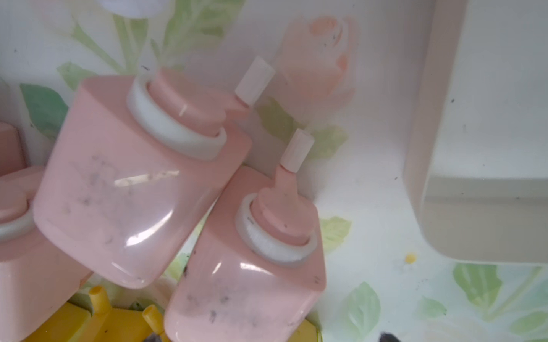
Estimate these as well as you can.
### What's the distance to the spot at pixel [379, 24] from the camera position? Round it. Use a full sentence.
The camera sees the spot at pixel [379, 24] at a depth of 0.13m.

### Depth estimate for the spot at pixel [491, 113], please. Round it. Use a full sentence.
The spot at pixel [491, 113] has a depth from the camera of 0.14m.

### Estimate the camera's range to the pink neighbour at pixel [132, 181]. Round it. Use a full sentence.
The distance from the camera to the pink neighbour at pixel [132, 181] comes out to 0.08m.

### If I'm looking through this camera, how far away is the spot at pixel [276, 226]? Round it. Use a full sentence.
The spot at pixel [276, 226] appears at a camera distance of 0.09m.

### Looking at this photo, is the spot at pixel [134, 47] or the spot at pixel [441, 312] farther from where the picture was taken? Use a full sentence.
Of the pair the spot at pixel [134, 47] and the spot at pixel [441, 312], the one farther out is the spot at pixel [441, 312].

